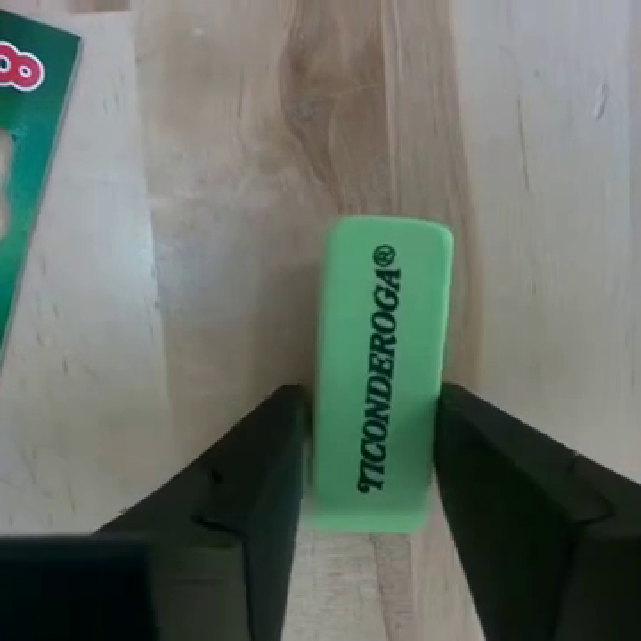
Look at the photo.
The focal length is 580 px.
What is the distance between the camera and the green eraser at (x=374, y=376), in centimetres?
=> 9.9 cm
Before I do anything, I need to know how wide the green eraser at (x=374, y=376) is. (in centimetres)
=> 2.1 cm
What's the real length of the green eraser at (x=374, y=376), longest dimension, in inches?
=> 2.2 in
